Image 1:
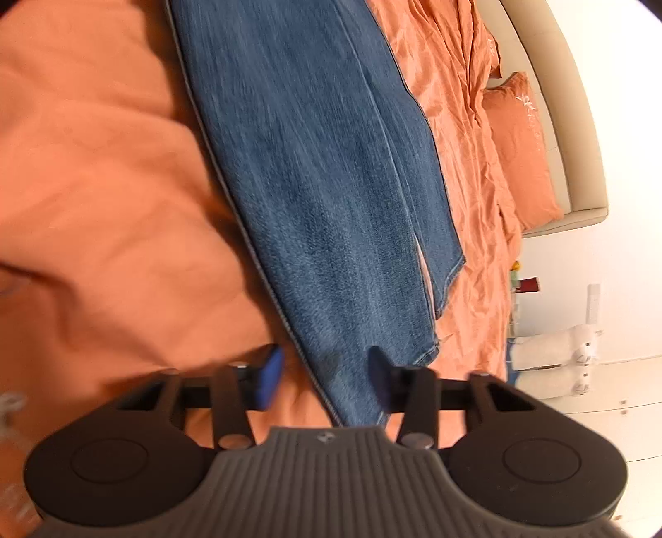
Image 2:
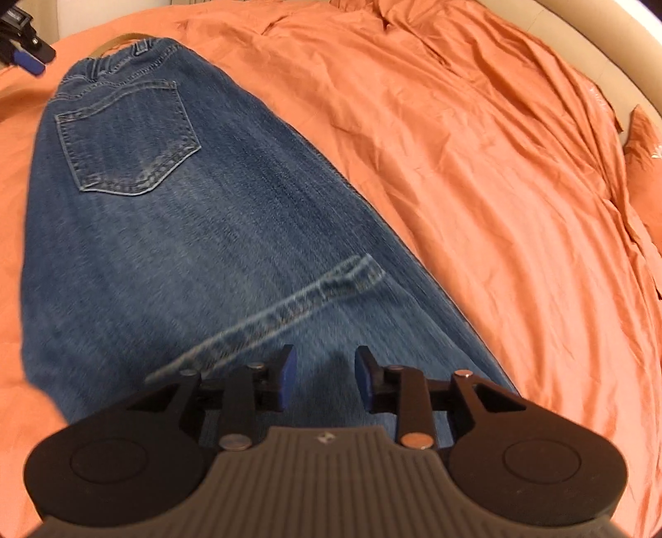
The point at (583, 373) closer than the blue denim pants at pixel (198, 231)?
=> No
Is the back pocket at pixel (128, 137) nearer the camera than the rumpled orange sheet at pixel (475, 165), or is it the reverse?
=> The back pocket
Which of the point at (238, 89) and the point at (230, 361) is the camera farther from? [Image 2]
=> The point at (238, 89)
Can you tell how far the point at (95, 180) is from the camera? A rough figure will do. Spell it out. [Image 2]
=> One hundred seventy-one millimetres
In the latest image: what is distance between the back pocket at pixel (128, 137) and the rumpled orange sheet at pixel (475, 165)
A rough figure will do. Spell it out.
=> Three hundred forty-eight millimetres
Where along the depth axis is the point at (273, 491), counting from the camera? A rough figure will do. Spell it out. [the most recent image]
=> Forty-three millimetres
